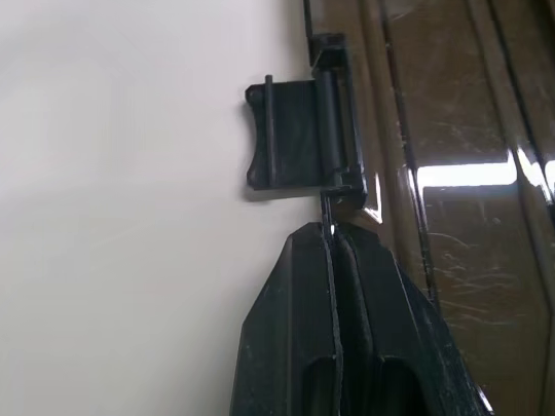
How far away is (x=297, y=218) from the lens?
4.08 inches

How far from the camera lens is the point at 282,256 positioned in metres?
0.081

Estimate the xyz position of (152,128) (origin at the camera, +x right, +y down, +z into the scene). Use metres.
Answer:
(-0.036, -0.023, 0.118)

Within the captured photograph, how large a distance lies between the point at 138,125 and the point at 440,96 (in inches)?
3.40

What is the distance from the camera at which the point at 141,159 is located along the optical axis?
0.115m

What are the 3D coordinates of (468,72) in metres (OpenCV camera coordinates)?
(0.054, -0.039, 0.113)

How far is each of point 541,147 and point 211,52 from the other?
98 millimetres

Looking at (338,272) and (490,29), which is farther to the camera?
(490,29)

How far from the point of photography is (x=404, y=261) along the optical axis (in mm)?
98

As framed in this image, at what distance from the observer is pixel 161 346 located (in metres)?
0.096

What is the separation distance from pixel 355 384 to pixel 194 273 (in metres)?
0.052

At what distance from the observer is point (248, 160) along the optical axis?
0.371 feet

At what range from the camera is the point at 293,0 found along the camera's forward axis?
129mm

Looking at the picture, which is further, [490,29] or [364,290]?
[490,29]

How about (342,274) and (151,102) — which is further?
(151,102)

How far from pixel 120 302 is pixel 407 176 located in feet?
0.259

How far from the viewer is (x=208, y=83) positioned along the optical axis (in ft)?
0.399

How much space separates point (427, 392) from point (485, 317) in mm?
46

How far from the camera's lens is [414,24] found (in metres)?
0.118

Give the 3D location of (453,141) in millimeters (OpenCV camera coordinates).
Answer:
(47, -18, 107)

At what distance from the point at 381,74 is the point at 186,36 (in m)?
0.062
